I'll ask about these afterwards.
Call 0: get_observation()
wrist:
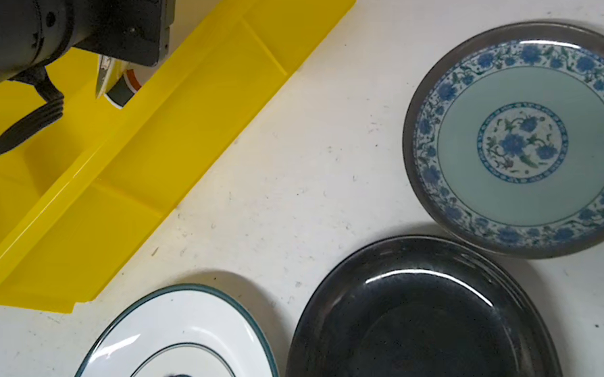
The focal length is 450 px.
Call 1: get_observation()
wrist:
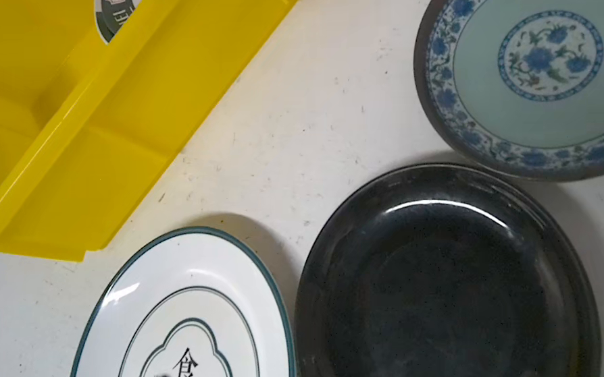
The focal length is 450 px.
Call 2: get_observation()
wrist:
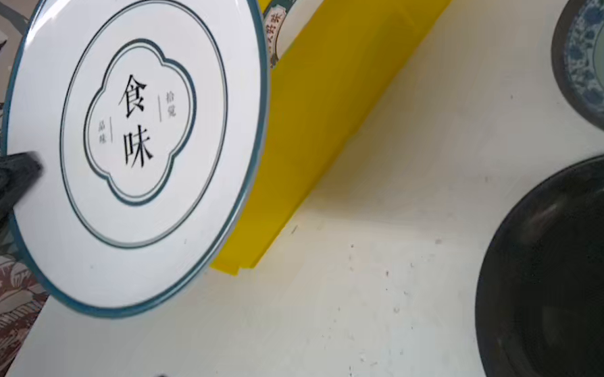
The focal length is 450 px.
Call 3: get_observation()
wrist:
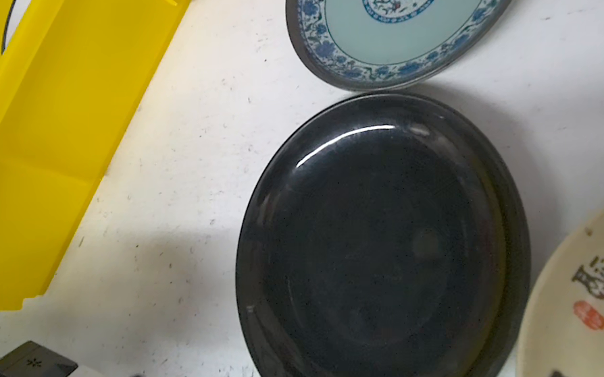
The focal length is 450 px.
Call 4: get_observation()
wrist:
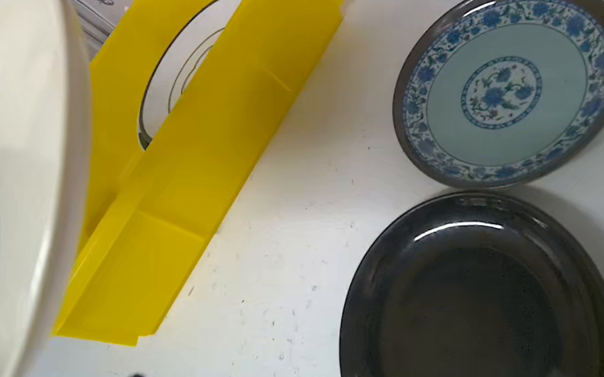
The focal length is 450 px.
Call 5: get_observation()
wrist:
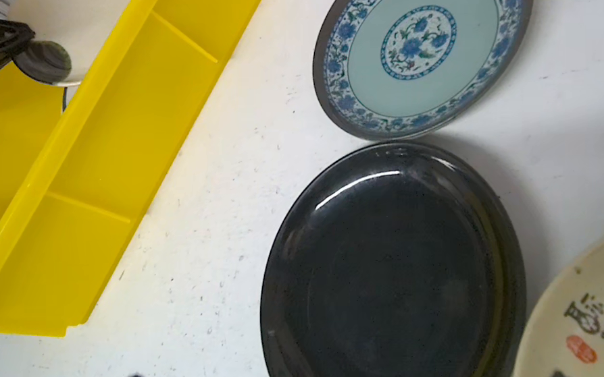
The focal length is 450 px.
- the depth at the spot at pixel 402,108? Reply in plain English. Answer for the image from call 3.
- Roughly 22.2 cm.
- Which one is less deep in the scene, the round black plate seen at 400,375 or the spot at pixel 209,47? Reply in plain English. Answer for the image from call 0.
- The round black plate seen at 400,375 is closer.
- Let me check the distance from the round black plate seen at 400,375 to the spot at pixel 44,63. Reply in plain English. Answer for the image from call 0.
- 23.2 cm or so.
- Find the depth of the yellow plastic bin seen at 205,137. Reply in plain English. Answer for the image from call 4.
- Roughly 38.4 cm.
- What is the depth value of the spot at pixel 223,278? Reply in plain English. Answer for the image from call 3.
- I'd say 28.8 cm.
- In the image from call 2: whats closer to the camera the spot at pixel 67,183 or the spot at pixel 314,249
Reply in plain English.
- The spot at pixel 67,183, by the look of it.
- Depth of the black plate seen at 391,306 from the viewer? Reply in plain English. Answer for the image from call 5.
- It's 24.4 cm away.
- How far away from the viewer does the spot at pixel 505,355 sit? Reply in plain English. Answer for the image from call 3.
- That's 17.4 cm.
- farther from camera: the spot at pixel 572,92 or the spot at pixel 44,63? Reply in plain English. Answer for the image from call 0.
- The more distant is the spot at pixel 572,92.
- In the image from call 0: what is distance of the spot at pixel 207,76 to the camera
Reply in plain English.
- The camera is 33.4 cm from the spot at pixel 207,76.
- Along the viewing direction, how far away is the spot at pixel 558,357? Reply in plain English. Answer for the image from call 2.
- It's roughly 21.8 cm from the lens.
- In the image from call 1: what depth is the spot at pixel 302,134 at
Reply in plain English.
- That's 31.9 cm.
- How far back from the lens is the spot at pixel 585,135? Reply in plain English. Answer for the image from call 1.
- About 21.9 cm from the camera.
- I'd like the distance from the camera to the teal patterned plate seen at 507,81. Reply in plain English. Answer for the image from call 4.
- I'd estimate 29.4 cm.
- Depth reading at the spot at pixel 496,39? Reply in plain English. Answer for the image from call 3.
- About 21.9 cm from the camera.
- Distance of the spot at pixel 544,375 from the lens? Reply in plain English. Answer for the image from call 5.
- The camera is 18.5 cm from the spot at pixel 544,375.
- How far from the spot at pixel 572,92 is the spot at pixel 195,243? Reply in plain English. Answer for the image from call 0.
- I get 29.2 cm.
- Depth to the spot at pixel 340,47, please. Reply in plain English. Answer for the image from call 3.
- 27.1 cm, roughly.
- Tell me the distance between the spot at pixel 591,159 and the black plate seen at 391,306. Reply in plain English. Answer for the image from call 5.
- It comes to 12.1 cm.
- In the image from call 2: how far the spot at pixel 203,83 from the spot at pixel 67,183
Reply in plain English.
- My estimate is 10.5 cm.
